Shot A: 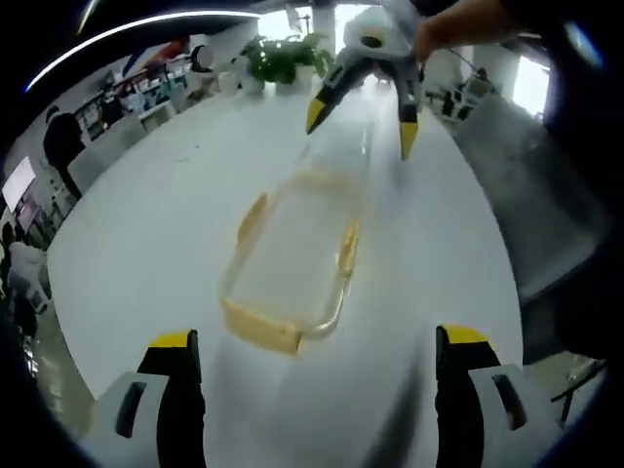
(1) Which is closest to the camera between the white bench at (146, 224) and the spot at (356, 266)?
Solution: The spot at (356, 266).
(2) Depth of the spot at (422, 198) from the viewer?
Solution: 24.9 centimetres.
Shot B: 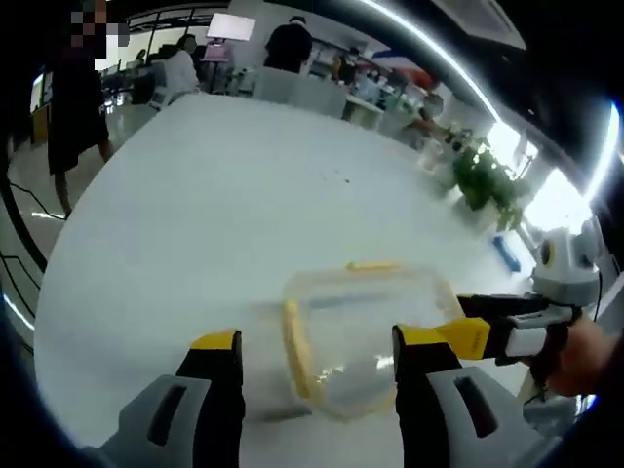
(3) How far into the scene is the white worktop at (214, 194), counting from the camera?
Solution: 26.6 centimetres.
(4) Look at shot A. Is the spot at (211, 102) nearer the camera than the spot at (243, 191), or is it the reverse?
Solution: The spot at (243, 191).
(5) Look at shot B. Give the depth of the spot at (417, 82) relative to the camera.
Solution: 360.4 centimetres.
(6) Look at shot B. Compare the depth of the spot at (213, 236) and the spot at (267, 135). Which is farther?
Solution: The spot at (267, 135).
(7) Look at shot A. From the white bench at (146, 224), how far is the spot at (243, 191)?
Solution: 17.3 centimetres.
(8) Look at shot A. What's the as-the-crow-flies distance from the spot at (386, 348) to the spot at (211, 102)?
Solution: 120.5 centimetres.
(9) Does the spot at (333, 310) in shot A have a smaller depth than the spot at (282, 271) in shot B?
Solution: Yes.
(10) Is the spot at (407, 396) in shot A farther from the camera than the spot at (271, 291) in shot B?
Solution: No.
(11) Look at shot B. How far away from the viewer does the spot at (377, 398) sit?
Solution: 15.0 centimetres.
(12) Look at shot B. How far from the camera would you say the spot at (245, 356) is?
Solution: 14.8 centimetres.
